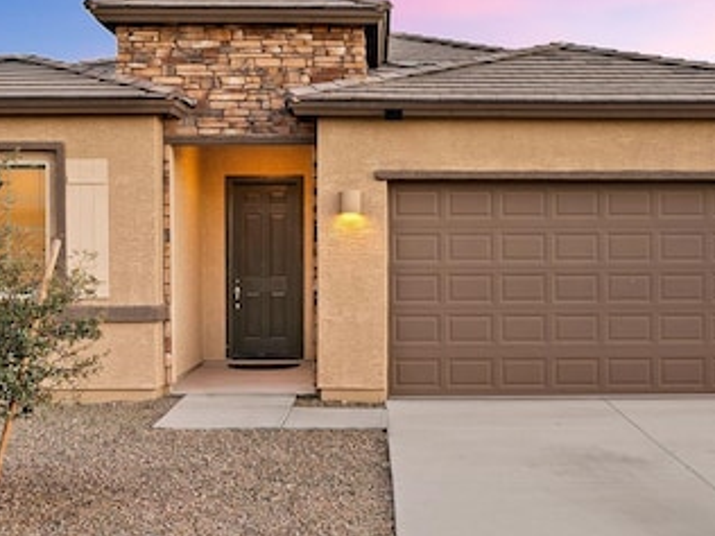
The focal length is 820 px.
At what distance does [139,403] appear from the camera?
30.0 feet

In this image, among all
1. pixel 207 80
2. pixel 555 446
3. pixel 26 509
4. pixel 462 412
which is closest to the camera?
pixel 26 509

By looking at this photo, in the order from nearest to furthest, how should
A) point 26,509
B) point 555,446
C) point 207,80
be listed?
point 26,509 < point 555,446 < point 207,80

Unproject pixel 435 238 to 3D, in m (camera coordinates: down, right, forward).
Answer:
(-0.33, 0.89, 9.12)

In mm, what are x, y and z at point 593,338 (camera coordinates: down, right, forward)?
(791, 2674, 9068)

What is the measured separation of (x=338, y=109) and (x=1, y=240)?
4.28 metres

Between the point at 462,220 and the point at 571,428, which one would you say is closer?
the point at 571,428

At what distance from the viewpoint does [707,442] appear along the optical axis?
702cm

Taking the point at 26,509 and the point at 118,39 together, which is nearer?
the point at 26,509

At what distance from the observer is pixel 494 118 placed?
890 centimetres

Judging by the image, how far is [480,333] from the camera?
911 cm

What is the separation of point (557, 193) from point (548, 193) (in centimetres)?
10

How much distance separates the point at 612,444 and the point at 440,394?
251cm

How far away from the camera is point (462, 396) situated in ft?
30.0

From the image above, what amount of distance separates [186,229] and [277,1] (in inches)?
122

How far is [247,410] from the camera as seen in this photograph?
28.5 feet

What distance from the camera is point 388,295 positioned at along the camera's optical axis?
9.02 m

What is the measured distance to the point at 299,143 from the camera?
9872 mm

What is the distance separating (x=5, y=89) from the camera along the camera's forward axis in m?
9.33

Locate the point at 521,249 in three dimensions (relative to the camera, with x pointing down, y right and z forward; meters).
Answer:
(-0.20, 1.85, 9.08)

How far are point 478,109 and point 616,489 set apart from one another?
15.0 ft

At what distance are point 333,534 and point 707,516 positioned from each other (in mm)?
2359

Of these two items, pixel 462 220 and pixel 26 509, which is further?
pixel 462 220
